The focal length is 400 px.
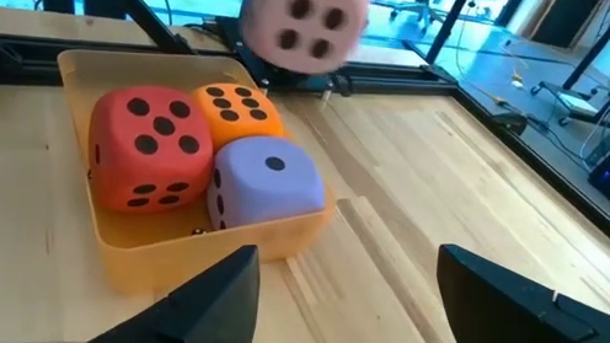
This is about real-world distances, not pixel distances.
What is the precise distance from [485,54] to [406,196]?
13.869ft

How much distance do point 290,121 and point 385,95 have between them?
225 millimetres

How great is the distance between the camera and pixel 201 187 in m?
0.337

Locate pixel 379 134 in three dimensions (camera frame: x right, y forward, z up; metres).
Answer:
(0.110, 0.582, 0.054)

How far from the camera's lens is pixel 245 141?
33.7 centimetres

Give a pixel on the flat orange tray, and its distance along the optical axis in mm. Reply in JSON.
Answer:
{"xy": [213, 246], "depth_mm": 287}

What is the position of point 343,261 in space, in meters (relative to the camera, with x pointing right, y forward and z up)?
(0.038, 0.381, -0.087)

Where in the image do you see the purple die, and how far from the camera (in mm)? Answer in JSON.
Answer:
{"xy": [266, 181], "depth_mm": 310}

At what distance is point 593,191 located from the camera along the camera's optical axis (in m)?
2.653

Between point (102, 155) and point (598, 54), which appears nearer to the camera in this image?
point (102, 155)

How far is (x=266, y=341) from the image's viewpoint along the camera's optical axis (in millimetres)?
299

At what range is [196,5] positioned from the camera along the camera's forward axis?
2777mm

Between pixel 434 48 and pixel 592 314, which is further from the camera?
pixel 434 48

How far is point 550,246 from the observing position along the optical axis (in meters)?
0.496

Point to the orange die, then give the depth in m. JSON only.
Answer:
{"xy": [239, 110], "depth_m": 0.365}

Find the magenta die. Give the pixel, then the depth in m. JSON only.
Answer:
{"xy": [145, 148], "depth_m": 0.298}

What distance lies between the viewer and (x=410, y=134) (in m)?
0.610

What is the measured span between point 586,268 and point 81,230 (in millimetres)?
569

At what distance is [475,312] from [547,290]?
15 millimetres

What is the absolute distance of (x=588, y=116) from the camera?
3.419m

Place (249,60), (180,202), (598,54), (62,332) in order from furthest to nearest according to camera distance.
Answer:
(598,54) > (249,60) > (180,202) > (62,332)
